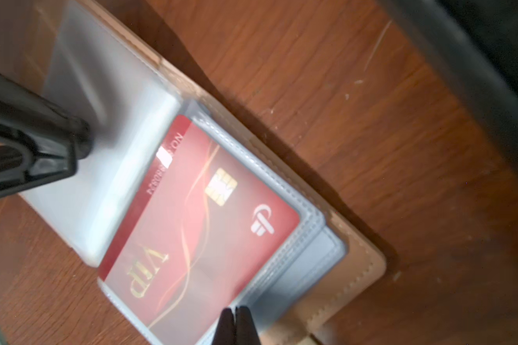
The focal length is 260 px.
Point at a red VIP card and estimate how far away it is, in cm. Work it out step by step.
Pixel: (204, 225)
Edge pixels: (135, 196), (242, 289)
Apparent span = sqrt((242 - 135)**2 + (289 - 196)**2) = 142 px
True span ~ 5.6 cm
Depth = focal length * true span / apparent span = 260 * 5.6 / 142 = 10.3 cm
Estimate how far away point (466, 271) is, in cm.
7.6
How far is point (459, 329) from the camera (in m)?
0.079
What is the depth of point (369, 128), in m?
0.081
